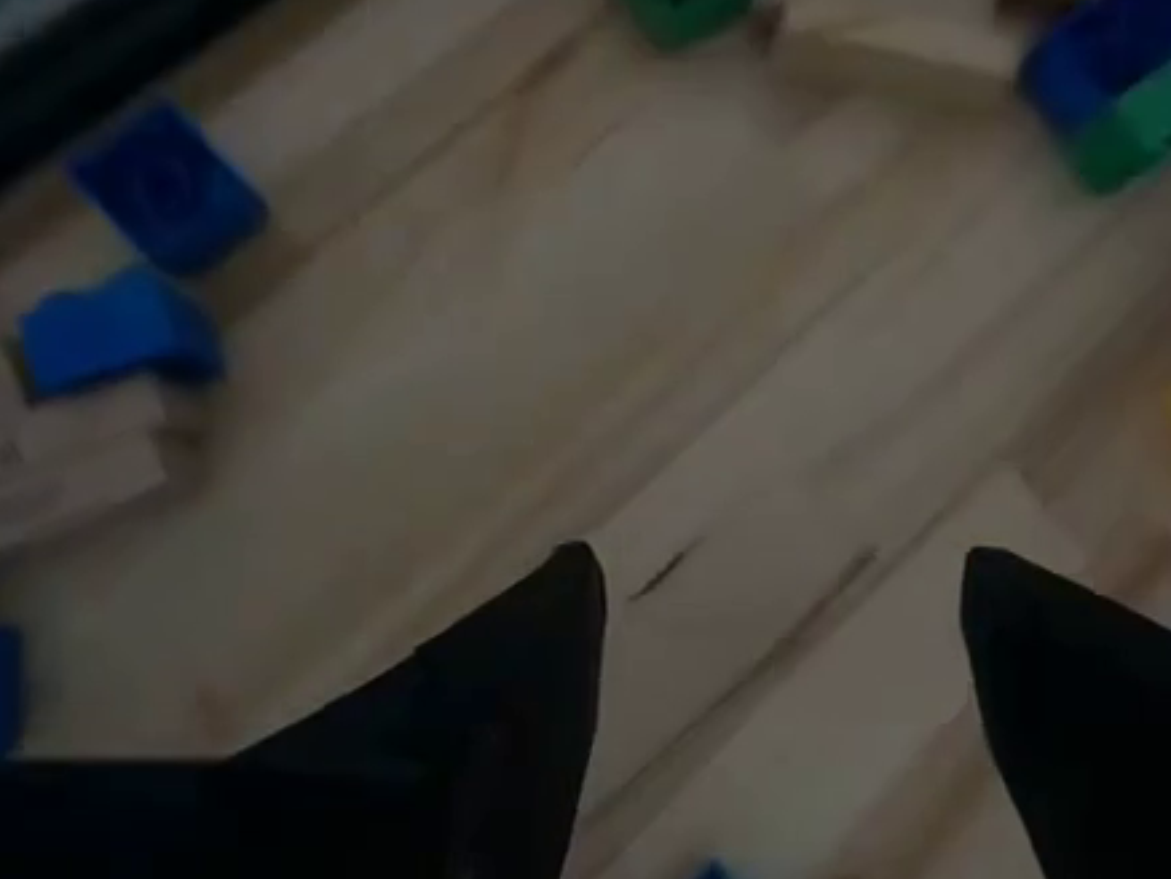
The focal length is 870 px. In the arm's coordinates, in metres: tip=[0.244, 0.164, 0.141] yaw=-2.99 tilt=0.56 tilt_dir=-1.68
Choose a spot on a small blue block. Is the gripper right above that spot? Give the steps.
Small blue block: pixel (124, 328)
Spot straight below the gripper: (673, 602)
Error right in the picture: about -0.139 m
Error up in the picture: about 0.065 m
Picture right, in the arm's axes = (cos(yaw), sin(yaw)) = (cos(-2.99), sin(-2.99)) = (-0.989, -0.151)
Picture up, in the arm's axes = (-sin(yaw), cos(yaw)) = (0.151, -0.989)
Move = error right * picture right + error up * picture up = -0.139 * (-0.989, -0.151) + 0.065 * (0.151, -0.989) = (0.147, -0.043) m
Target = tip + move = (0.244, 0.164) + (0.147, -0.043) = (0.391, 0.121) m
Length of the move = sqrt(0.147^2 + (-0.043)^2) = 0.153 m
Lined up (within 0.02 m)? 0.153 >= 0.02, so no
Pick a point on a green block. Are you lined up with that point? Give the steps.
Green block: pixel (1166, 111)
Spot straight below the gripper: (673, 602)
Error right in the picture: about 0.144 m
Error up in the picture: about 0.145 m
Picture right, in the arm's axes = (cos(yaw), sin(yaw)) = (cos(-2.99), sin(-2.99)) = (-0.989, -0.151)
Picture up, in the arm's axes = (-sin(yaw), cos(yaw)) = (0.151, -0.989)
Move = error right * picture right + error up * picture up = 0.144 * (-0.989, -0.151) + 0.145 * (0.151, -0.989) = (-0.121, -0.165) m
Target = tip + move = (0.244, 0.164) + (-0.121, -0.165) = (0.123, -0.001) m
Length of the move = sqrt((-0.121)^2 + (-0.165)^2) = 0.205 m
Lined up (within 0.02 m)? 0.205 >= 0.02, so no
